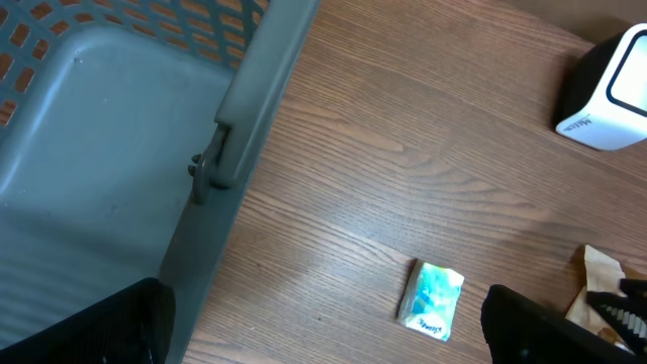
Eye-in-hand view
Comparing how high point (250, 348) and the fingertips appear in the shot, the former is lower.
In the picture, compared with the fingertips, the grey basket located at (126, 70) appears higher.
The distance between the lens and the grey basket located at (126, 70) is 37.8cm.
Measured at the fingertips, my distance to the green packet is 29.4cm.
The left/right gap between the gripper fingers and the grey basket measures 23.0cm left.
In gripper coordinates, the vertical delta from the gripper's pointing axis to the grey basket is 2.4cm up.
